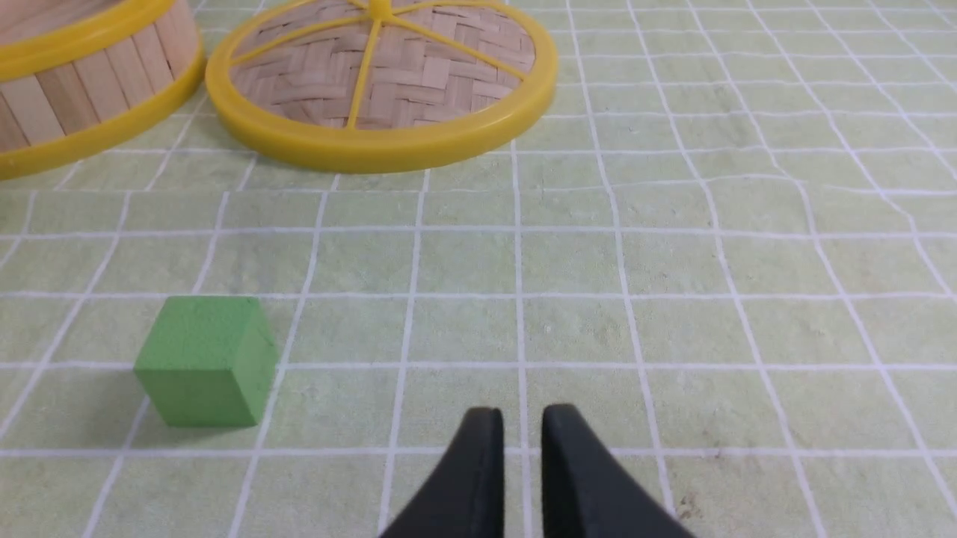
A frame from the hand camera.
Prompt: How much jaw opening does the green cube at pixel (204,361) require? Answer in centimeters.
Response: about 5.0cm

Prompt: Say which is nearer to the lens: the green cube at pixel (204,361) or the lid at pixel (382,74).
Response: the green cube

